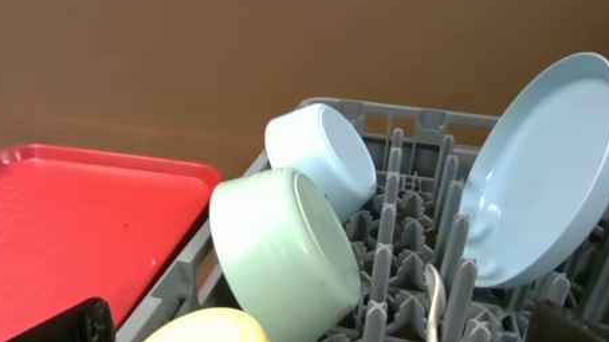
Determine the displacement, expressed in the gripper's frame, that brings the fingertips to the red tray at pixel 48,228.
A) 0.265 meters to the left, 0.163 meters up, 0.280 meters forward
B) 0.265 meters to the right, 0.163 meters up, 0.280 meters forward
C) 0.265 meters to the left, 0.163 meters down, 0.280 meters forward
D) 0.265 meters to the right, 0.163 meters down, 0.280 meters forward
C
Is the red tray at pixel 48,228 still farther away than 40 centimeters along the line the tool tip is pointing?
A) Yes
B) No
B
